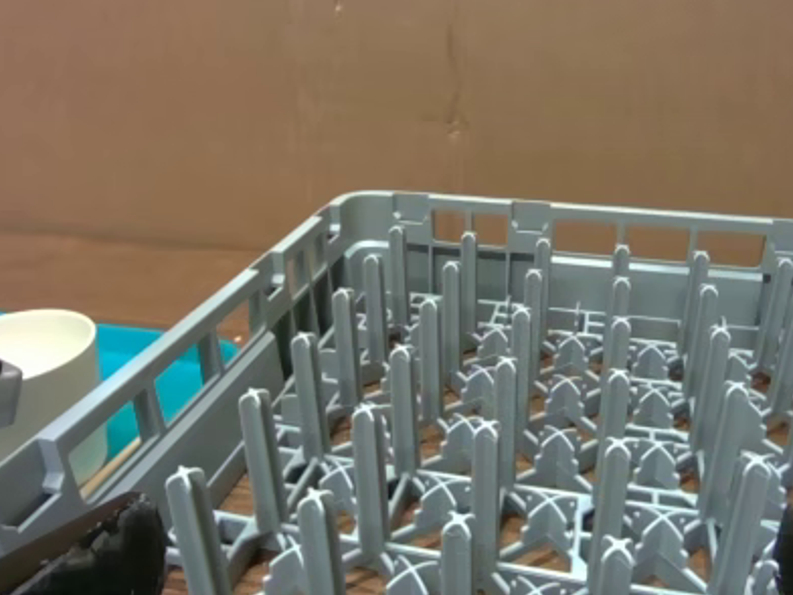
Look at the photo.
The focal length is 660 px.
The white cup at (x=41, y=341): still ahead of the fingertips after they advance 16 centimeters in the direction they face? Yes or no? Yes
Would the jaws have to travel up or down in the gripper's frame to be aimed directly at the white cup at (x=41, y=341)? Down
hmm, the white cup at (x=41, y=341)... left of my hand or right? Left
